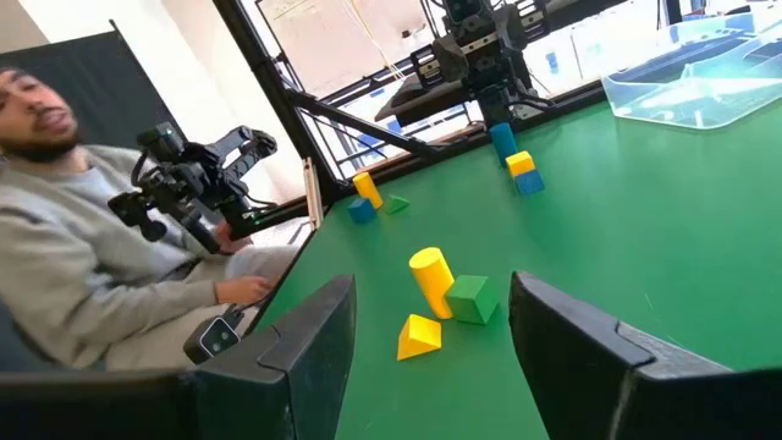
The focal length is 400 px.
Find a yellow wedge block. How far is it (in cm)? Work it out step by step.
Position in the image: (422, 330)
Opposite edges: (398, 337), (440, 337)
Span in the image = 440 - 398 = 42 px
Physical span ≈ 3.6 cm
Depth = focal length * physical span / span in the image = 400 * 3.6 / 42 = 34.3 cm
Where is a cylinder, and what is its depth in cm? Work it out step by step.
Position in the image: (430, 269)
Opposite edges: (423, 290), (451, 276)
Span in the image = sqrt((451 - 423)^2 + (290 - 276)^2) = 31 px
Physical span ≈ 2.8 cm
Depth = focal length * physical span / span in the image = 400 * 2.8 / 31 = 36.1 cm
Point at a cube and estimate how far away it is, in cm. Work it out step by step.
Position in the image: (471, 297)
Opposite edges: (446, 297), (497, 301)
Span in the image = sqrt((497 - 446)^2 + (301 - 297)^2) = 51 px
Physical span ≈ 4.5 cm
Depth = focal length * physical span / span in the image = 400 * 4.5 / 51 = 35.3 cm
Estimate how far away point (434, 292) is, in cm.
35.3
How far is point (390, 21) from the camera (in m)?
2.40
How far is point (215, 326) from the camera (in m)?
0.44
